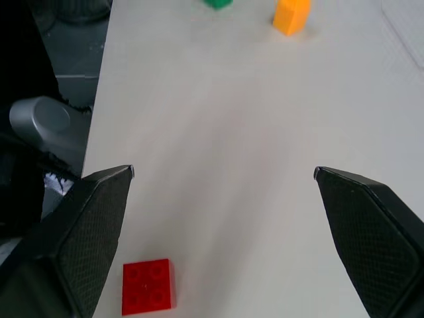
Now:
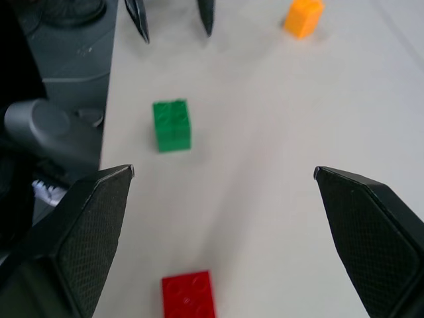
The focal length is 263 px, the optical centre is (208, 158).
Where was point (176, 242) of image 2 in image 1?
[147, 232]
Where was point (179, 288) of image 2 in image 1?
[138, 274]
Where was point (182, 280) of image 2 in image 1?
[141, 267]
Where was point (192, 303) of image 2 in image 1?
[148, 288]
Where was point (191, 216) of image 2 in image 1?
[163, 209]
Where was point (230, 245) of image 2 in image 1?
[197, 237]
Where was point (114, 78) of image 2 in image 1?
[103, 77]
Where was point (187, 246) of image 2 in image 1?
[157, 236]
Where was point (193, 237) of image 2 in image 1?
[163, 229]
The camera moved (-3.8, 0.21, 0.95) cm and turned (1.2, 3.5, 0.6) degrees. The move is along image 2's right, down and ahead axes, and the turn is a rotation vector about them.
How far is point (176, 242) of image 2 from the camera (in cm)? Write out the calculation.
Match in image 1: (147, 232)
Lens distortion: small
Without the rotation = (147, 232) rotated by (-1.2, -3.5, -0.6) degrees = (130, 240)
Disparity in x = 130 - 176 = -46 px
Pixels from centre = 130 - 208 = -78 px
Depth = (focal length * move right - pixels from centre * move ahead) / disparity = (263 * (-3.8) - (-78) * 0.95) / (-46) = (-999.4 - (-74.1)) / (-46) = -925.3 / (-46) = 20.1 cm
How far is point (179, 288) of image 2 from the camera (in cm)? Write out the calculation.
Match in image 1: (138, 274)
Lens distortion: small
Without the rotation = (138, 274) rotated by (-1.2, -3.5, -0.6) degrees = (121, 284)
Disparity in x = 121 - 179 = -58 px
Pixels from centre = 121 - 208 = -87 px
Depth = (focal length * move right - pixels from centre * move ahead) / disparity = (263 * (-3.8) - (-87) * 0.95) / (-58) = (-999.4 - (-82.65)) / (-58) = -916.75 / (-58) = 15.8 cm
